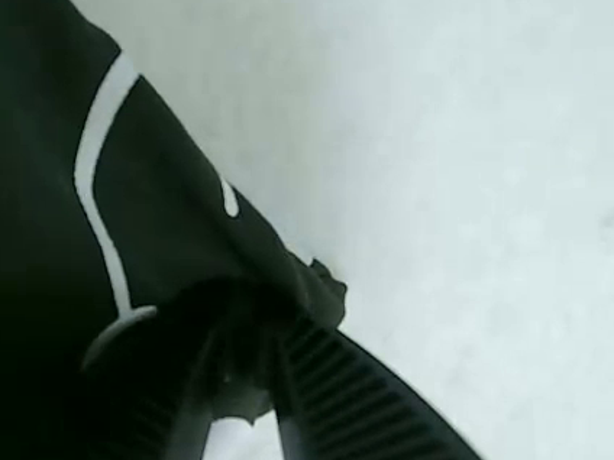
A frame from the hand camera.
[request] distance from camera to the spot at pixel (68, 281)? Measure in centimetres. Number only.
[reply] 11.8
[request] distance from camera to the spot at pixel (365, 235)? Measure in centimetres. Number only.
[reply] 13.3
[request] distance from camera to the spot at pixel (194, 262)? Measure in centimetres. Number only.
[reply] 12.2
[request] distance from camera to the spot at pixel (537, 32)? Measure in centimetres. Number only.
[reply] 13.9
